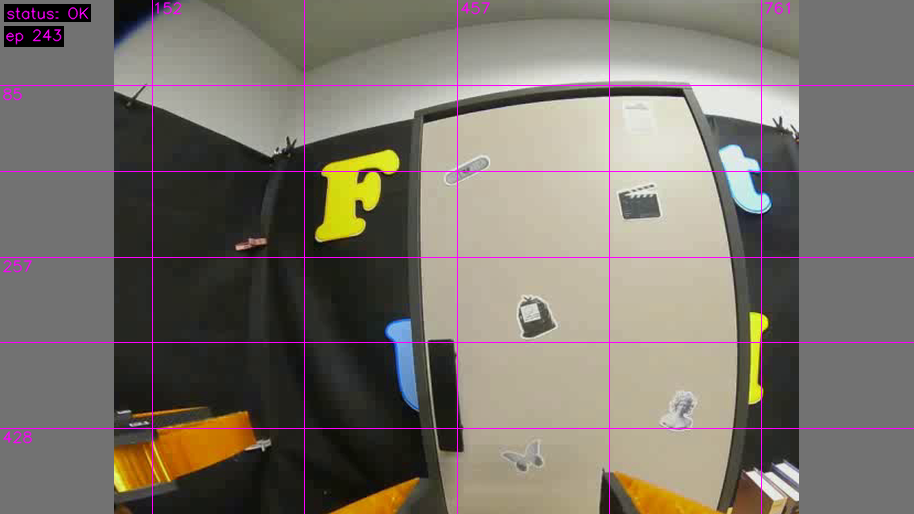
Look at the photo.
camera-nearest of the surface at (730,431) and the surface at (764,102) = the surface at (730,431)
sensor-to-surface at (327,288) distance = 1.060 metres
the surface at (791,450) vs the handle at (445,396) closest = the handle at (445,396)
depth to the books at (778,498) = 0.217 metres
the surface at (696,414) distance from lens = 0.237 metres
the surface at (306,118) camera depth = 1.375 metres
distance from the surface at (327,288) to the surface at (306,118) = 0.915 metres
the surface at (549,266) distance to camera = 0.318 metres
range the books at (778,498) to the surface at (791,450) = 0.702 metres
